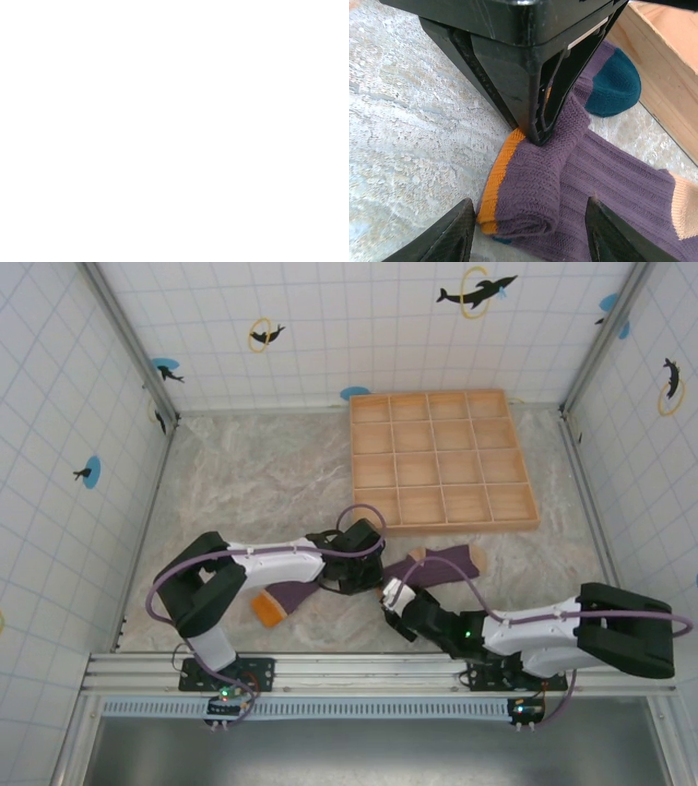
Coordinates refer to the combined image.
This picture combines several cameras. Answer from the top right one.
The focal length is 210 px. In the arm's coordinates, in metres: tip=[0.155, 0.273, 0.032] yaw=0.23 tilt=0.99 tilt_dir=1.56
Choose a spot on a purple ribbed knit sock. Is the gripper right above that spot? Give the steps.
Purple ribbed knit sock: pixel (611, 174)
Spot straight below the gripper: (530, 209)
Offset right in the picture ≈ 0.066 m
Offset up in the picture ≈ 0.029 m
Picture right, in the arm's axes = (cos(yaw), sin(yaw)) = (cos(0.23), sin(0.23)) = (0.974, 0.228)
Picture up, in the arm's axes = (-sin(yaw), cos(yaw)) = (-0.228, 0.974)
Move = offset right × picture right + offset up × picture up = 0.066 × (0.974, 0.228) + 0.029 × (-0.228, 0.974) = (0.058, 0.043) m
Goal = tip + move = (0.155, 0.273) + (0.058, 0.043) = (0.213, 0.316) m
Distance to move = √(0.058² + 0.043²) = 0.072 m
Lined up (within 0.02 m)? 0.072 ≥ 0.02, so no
